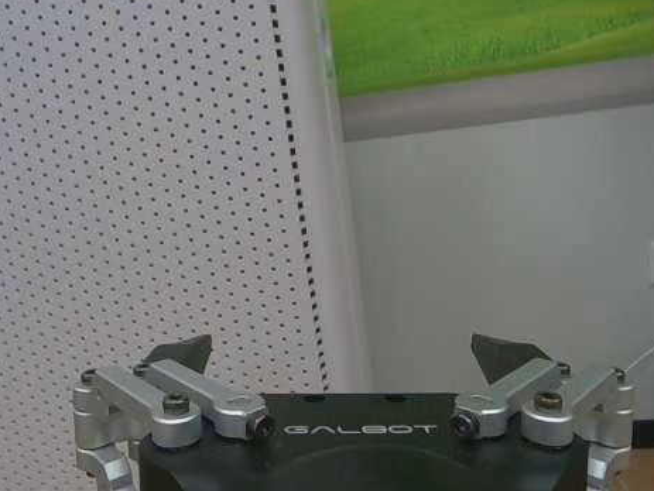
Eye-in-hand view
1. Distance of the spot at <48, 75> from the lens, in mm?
552mm
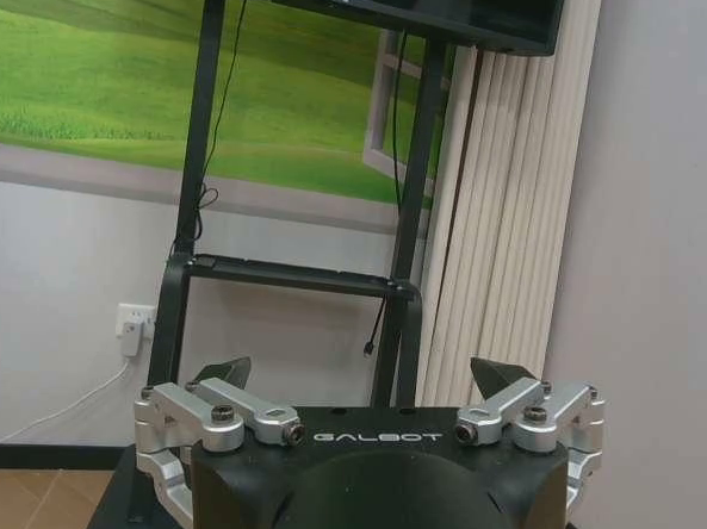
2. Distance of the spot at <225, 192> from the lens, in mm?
1143mm
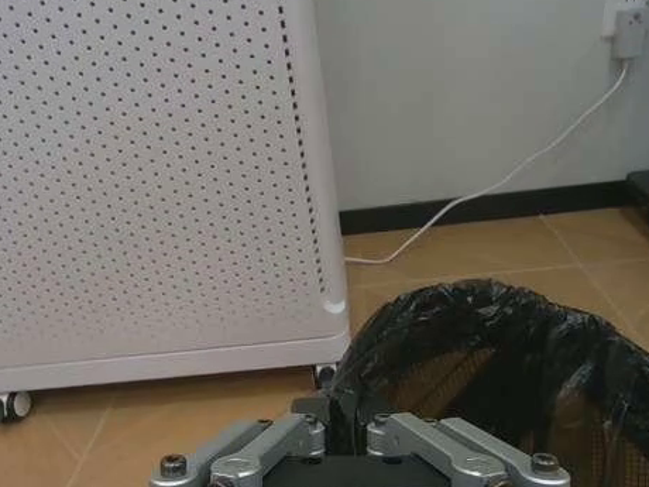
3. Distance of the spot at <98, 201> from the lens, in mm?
655mm
